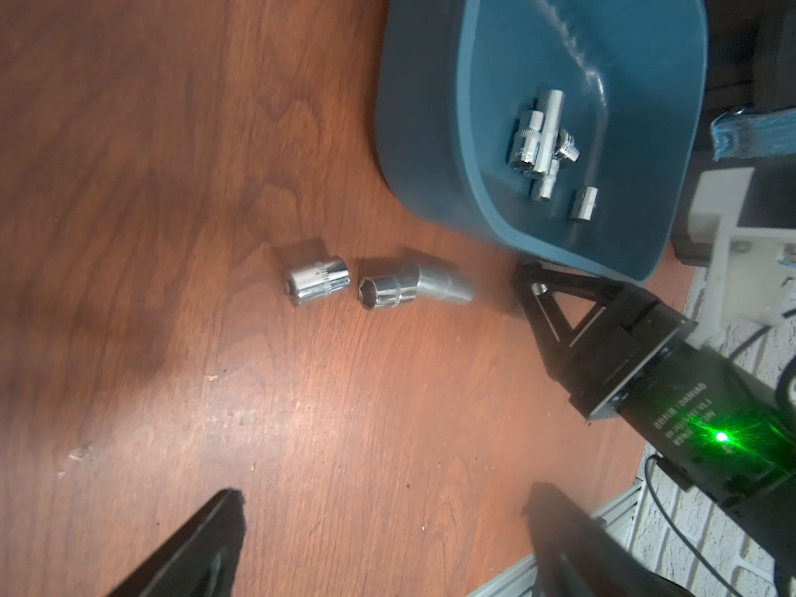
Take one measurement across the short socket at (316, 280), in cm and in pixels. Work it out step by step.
True span ≈ 2.7 cm
Edge pixels: (287, 291), (348, 270)
Apparent span = √((348 − 287)² + (291 − 270)²) = 65 px
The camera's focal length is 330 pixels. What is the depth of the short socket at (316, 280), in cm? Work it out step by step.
Depth = focal length × true span ÷ apparent span = 330 × 2.7 ÷ 65 = 13.7 cm
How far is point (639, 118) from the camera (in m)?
0.262
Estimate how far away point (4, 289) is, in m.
0.097
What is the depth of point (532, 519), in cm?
9.3
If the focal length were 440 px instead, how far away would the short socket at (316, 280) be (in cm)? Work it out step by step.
Depth = focal length × true span ÷ apparent span = 440 × 2.7 ÷ 65 = 18.3 cm
